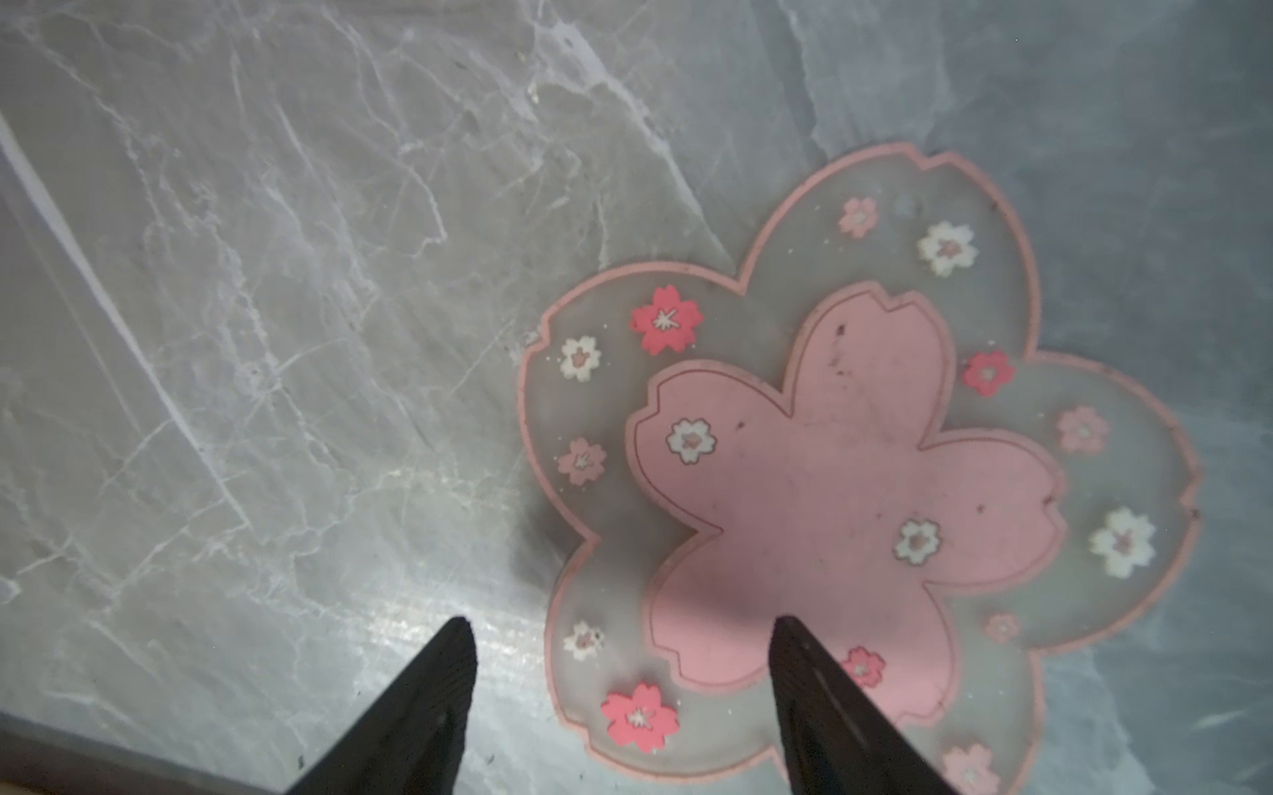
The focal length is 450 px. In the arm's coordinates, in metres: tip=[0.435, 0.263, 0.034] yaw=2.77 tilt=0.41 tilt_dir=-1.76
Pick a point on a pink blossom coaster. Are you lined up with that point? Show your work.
Pink blossom coaster: at (811, 437)
Going straight down, the gripper lands at: (621, 597)
Error right in the image: about 0.044 m
Error up in the image: about 0.038 m
Image right, in the arm's axes = (cos(yaw), sin(yaw)) = (cos(2.77), sin(2.77)) = (-0.932, 0.363)
Image up, in the arm's axes = (-sin(yaw), cos(yaw)) = (-0.363, -0.932)
Move = error right * image right + error up * image up = 0.044 * (-0.932, 0.363) + 0.038 * (-0.363, -0.932) = (-0.055, -0.019) m
New position = tip + move = (0.435, 0.263) + (-0.055, -0.019) = (0.380, 0.244) m
Length of the move = sqrt((-0.055)^2 + (-0.019)^2) = 0.058 m
Lined up (within 0.02 m)? 0.058 >= 0.02, so no
